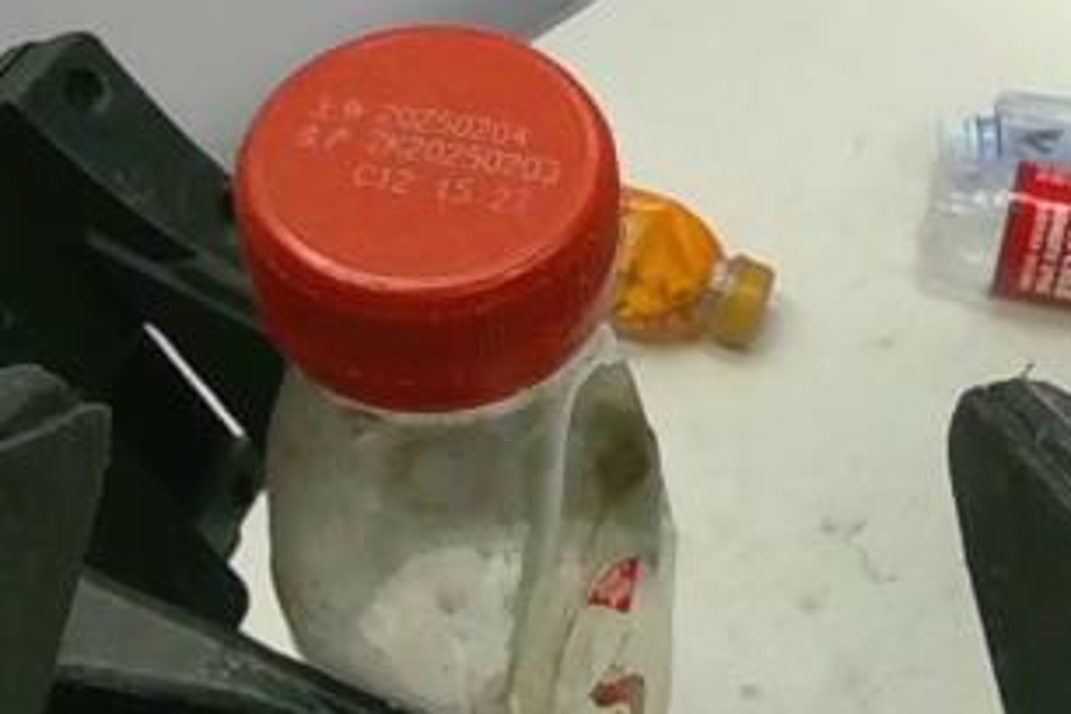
Operator: Would light from a torch held at the orange-labelled bottle seen at [687, 295] have to travel right or left across the picture to reach the red-capped bottle seen at [470, 516]?
Robot: Left.
Operator: Suppose the orange-labelled bottle seen at [687, 295] is rotated so it points at the red cap seen at [432, 173]. Does it then point right or left in the camera's view?
Robot: Left.
Operator: First claim: the red-capped bottle seen at [470, 516] is closer to the camera than the orange-labelled bottle seen at [687, 295]. Second claim: the orange-labelled bottle seen at [687, 295] is closer to the camera than the red-capped bottle seen at [470, 516]. Which should be accepted, the second claim or the first claim?
Robot: The first claim.
Operator: A time-of-flight sensor at the camera times light round trips. Which gives the longer round trip: the orange-labelled bottle seen at [687, 295] or the red cap seen at [432, 173]?
Robot: The orange-labelled bottle.
